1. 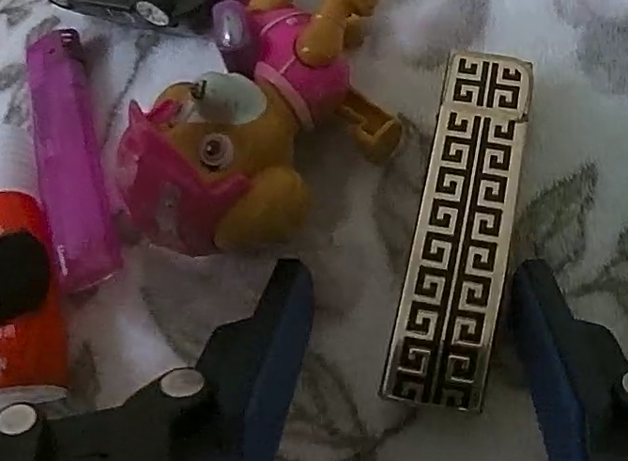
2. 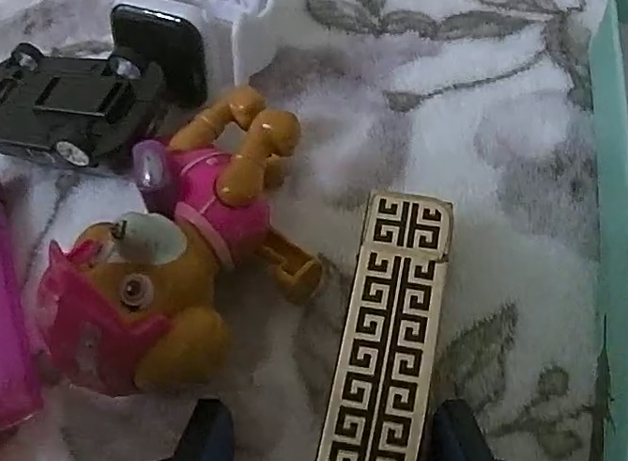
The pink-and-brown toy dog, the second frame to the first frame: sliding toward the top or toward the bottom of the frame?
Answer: toward the top
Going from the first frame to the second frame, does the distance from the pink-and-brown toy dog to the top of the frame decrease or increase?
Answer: increase
